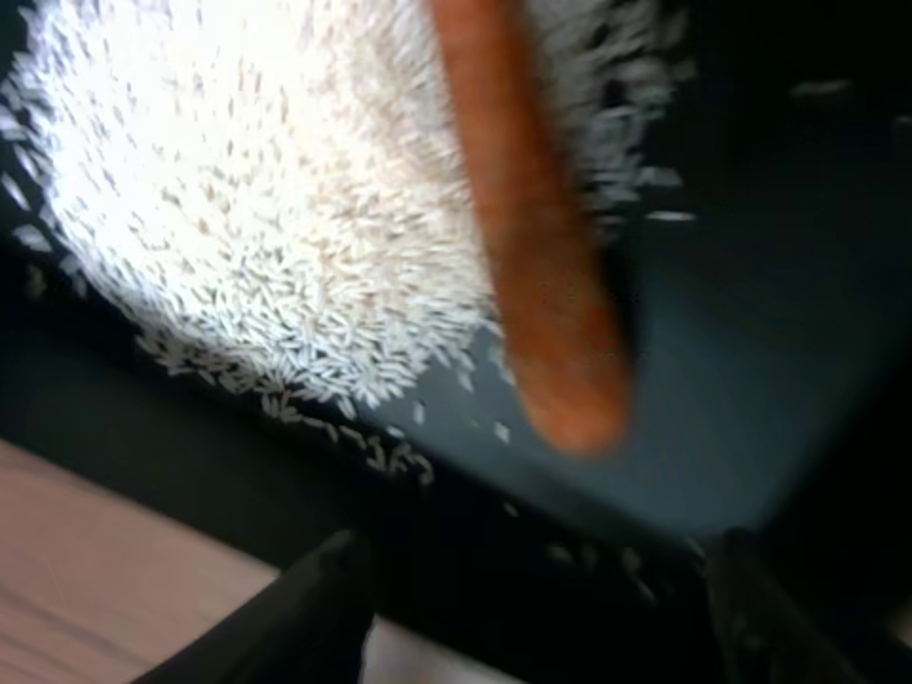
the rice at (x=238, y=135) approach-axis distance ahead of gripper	8.6 cm
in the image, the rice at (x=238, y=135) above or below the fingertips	above
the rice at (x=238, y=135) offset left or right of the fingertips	left: 7.2 cm
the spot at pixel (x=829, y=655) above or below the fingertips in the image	below
